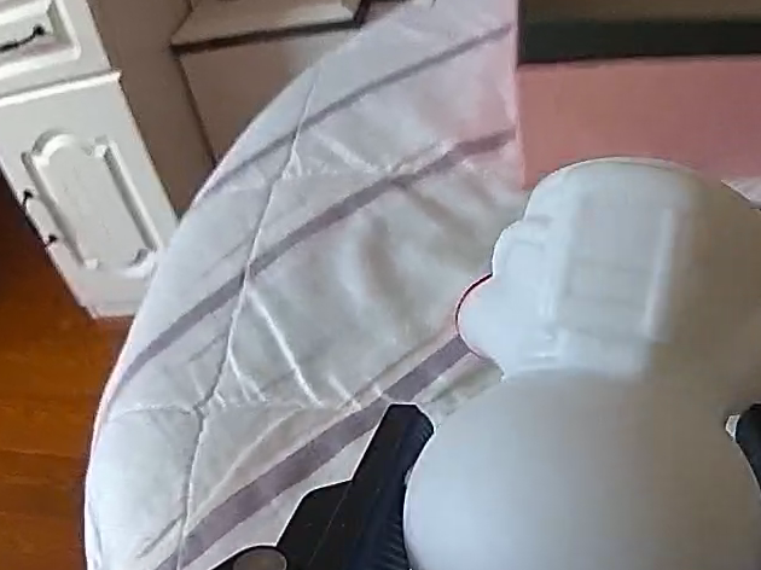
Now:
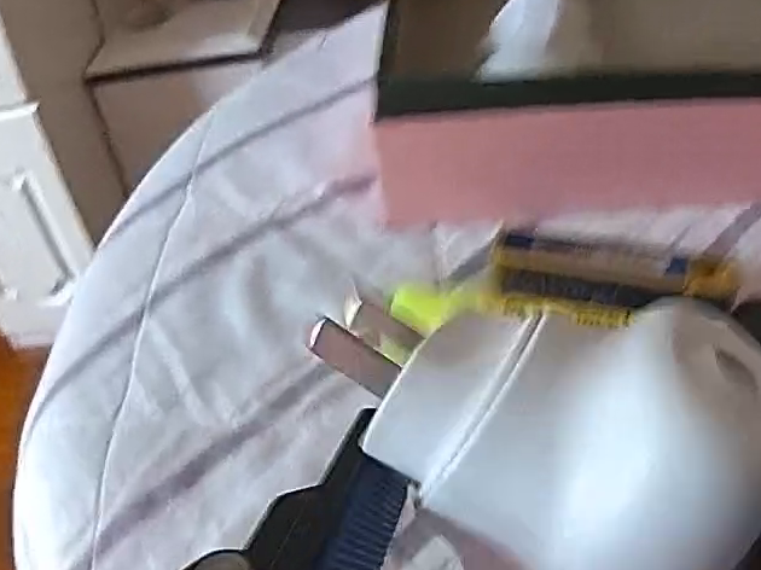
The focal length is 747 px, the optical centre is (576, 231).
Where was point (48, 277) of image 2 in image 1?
[131, 246]
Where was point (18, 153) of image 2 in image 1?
[100, 122]
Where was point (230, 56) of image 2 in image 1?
[324, 24]
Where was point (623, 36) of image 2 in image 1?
out of view
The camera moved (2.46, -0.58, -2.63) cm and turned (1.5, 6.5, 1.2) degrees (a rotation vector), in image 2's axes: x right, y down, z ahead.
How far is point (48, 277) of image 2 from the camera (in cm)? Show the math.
Match in image 1: (131, 246)
Lens distortion: too large to triangulate
Estimated depth ≈ 95.5 cm
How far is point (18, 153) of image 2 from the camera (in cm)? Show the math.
Match in image 1: (100, 122)
Lens distortion: too large to triangulate
Estimated depth ≈ 81.1 cm
